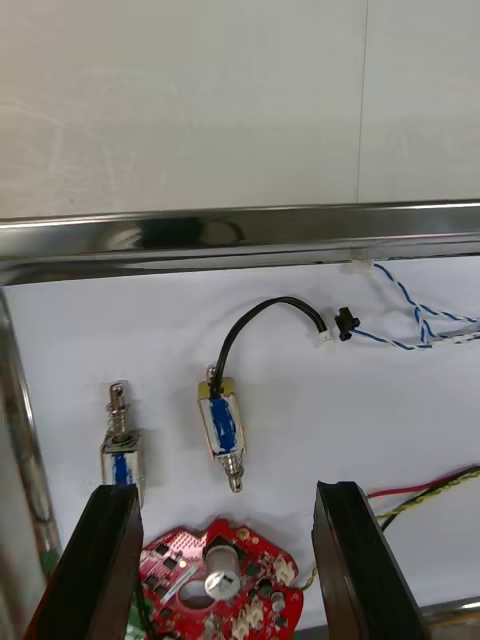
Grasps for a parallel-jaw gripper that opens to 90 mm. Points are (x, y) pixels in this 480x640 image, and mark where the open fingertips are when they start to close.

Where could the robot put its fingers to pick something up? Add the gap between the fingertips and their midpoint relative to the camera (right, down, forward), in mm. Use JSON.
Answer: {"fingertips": [[173, 420], [264, 411]], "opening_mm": 39, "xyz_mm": [-5, 45, 169]}

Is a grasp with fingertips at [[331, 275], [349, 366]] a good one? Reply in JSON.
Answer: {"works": true}

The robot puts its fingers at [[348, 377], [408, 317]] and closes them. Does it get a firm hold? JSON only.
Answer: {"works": false, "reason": "misses"}

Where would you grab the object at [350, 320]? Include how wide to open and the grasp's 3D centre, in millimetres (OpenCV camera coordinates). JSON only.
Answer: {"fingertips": [[308, 351], [374, 293]], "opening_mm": 38, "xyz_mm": [48, 5, 168]}

